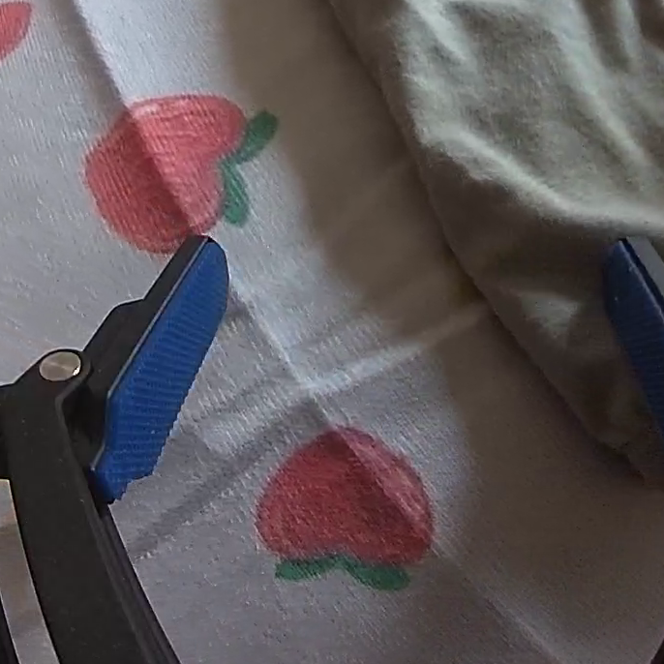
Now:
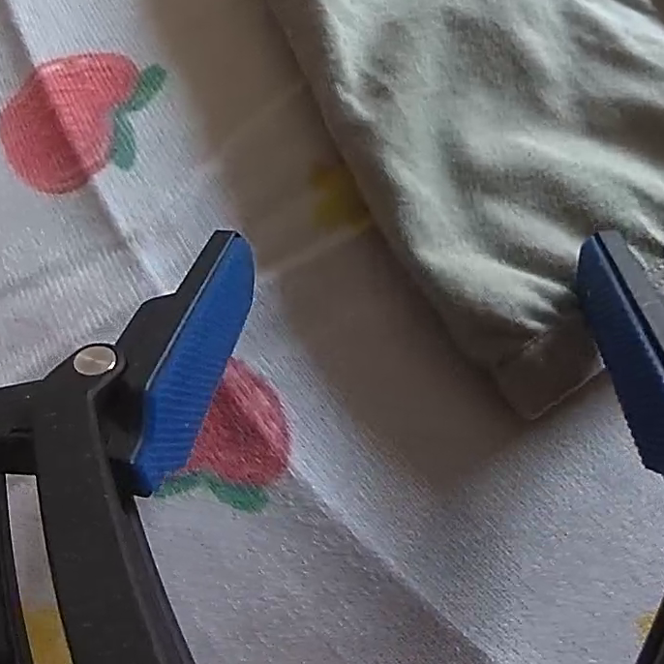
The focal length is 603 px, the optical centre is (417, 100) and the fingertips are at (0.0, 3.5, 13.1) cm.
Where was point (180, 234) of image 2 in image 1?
[307, 306]
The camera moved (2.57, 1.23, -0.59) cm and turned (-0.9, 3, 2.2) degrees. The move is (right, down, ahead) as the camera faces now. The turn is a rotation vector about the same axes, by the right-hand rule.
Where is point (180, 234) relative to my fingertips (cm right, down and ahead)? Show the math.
Match in image 1: (307, 306)
Lens distortion: too large to triangulate
Depth ≈ 12.7 cm
Right of the camera ≈ -5.4 cm
Down from the camera ≈ 3.0 cm
From the fingertips = (right, down, depth) − fingertips = (-5.4, 3.0, 12.7) − (0.0, 3.5, 13.1) = (-5.4, -0.5, -0.4) cm
Between the fingers? no
